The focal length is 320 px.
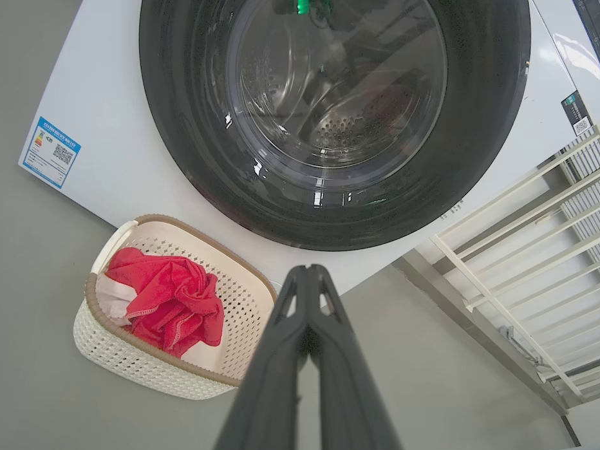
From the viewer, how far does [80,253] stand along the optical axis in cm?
55.5

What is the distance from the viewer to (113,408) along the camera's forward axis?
1.453 feet

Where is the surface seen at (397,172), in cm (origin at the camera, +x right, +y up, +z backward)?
(15.3, 8.1, -48.9)

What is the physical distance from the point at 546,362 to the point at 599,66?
2.60 meters

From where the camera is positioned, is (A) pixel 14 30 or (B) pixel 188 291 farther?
(A) pixel 14 30

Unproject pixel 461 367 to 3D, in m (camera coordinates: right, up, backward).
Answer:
(0.798, -0.707, -1.461)

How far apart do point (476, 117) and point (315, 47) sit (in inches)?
9.42

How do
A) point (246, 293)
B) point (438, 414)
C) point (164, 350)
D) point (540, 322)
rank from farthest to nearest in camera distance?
1. point (540, 322)
2. point (438, 414)
3. point (246, 293)
4. point (164, 350)

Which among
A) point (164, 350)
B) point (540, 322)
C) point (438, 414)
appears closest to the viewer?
point (164, 350)

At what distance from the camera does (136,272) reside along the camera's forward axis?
0.44 meters

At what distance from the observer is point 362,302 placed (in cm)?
116.3

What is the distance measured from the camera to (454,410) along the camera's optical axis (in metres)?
1.15

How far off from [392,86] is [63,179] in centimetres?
56.0

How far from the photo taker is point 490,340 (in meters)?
1.88

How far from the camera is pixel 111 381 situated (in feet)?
1.52

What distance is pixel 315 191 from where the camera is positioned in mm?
535

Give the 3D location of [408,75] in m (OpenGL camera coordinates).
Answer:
(0.150, 0.207, -0.436)

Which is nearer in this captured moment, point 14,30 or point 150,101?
point 150,101

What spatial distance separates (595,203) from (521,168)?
160.6 centimetres

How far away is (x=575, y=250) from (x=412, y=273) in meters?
0.96

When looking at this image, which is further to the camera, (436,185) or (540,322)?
(540,322)

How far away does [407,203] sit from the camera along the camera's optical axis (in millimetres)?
488

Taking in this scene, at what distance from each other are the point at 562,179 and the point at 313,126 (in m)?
1.70
